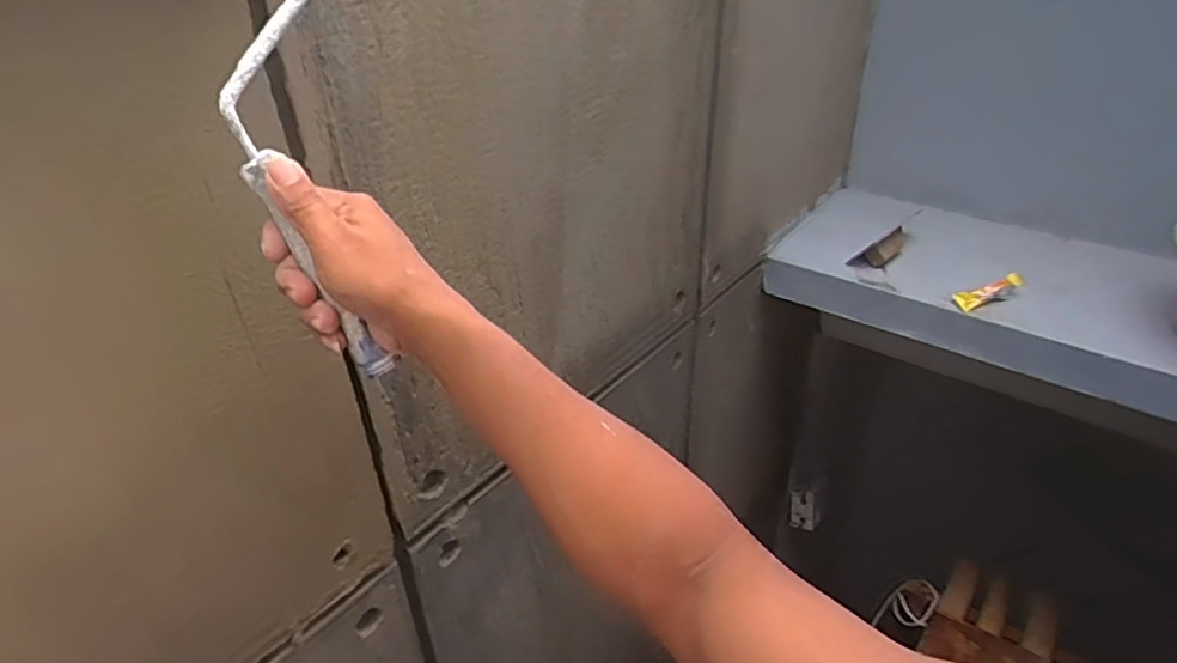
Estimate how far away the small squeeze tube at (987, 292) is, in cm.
119.7
